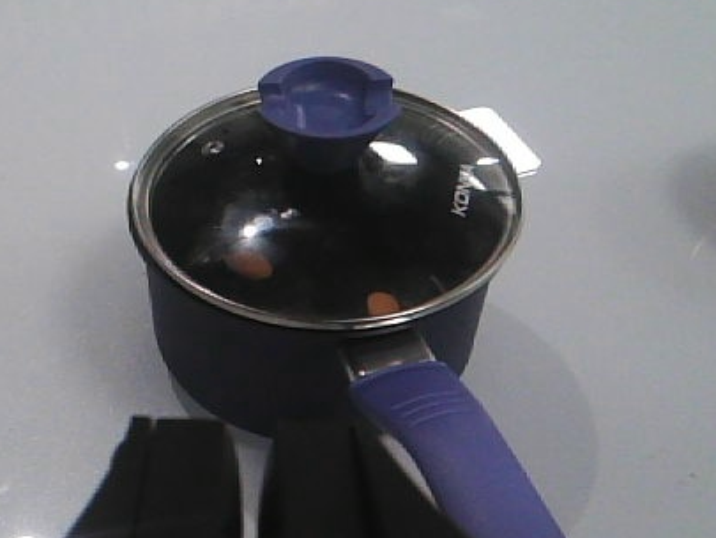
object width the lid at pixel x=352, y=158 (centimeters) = 11.3
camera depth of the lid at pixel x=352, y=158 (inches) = 13.9
